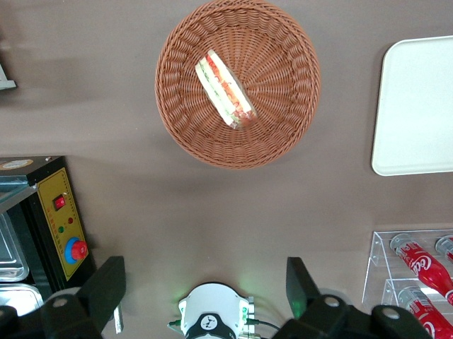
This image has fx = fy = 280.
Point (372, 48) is zero centimetres above the table.
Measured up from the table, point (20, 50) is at zero centimetres.
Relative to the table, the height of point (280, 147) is five centimetres.
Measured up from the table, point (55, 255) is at eleven centimetres.
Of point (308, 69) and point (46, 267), point (46, 267) is higher.
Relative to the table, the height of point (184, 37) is four centimetres.
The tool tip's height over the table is forty-three centimetres.
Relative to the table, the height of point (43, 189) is nine centimetres.
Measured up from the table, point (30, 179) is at eleven centimetres.
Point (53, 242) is eleven centimetres above the table.
